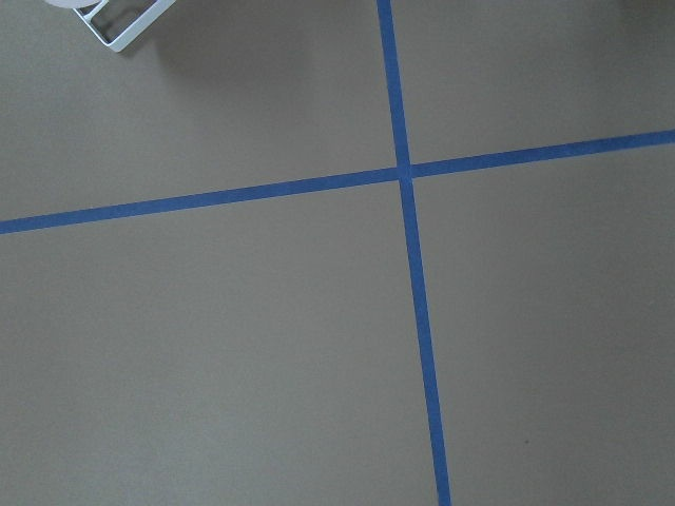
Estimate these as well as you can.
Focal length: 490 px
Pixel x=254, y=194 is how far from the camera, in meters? 0.378 m
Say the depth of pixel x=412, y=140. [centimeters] 37.0 cm
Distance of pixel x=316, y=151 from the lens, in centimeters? 37.4 cm
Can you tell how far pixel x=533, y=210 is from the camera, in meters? 0.369 m
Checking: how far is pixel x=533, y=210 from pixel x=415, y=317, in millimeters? 120 mm
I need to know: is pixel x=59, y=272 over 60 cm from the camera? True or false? false
